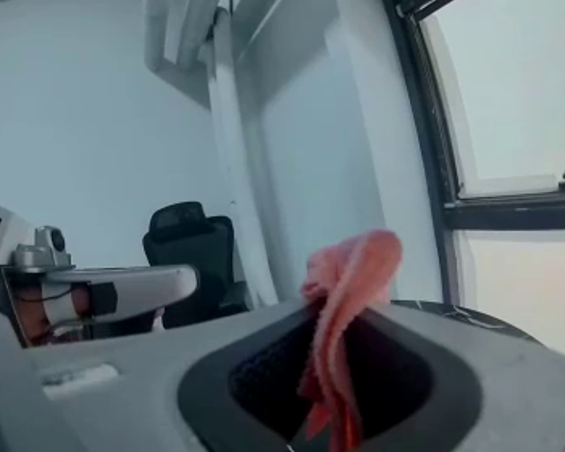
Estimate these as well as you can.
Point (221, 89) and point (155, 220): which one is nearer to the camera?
point (221, 89)

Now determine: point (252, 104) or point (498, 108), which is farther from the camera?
point (252, 104)

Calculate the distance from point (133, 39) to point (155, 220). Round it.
around 113cm

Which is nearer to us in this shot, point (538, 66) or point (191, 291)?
point (191, 291)

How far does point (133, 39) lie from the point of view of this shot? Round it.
around 119cm

